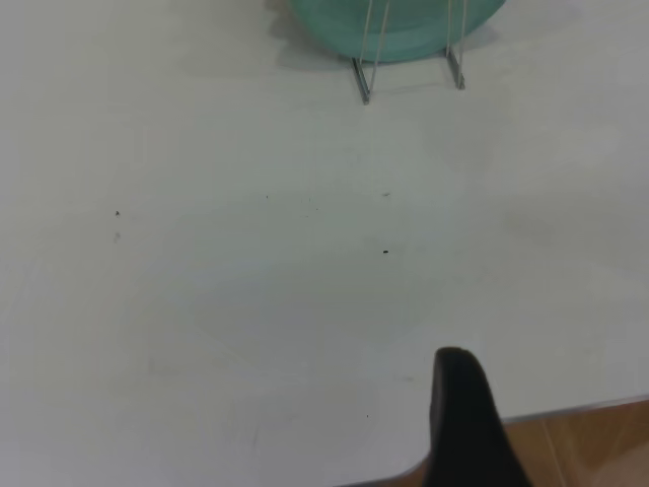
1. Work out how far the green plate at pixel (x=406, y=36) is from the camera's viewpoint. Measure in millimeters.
Around 548 mm
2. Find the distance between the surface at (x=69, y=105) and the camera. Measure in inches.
Around 21 in
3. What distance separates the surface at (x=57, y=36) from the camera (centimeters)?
Around 58 cm
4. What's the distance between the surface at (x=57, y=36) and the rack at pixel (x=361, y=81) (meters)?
Around 0.29 m
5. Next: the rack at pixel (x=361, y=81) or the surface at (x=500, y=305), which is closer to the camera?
The surface at (x=500, y=305)
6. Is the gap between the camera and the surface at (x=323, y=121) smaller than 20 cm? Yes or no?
No
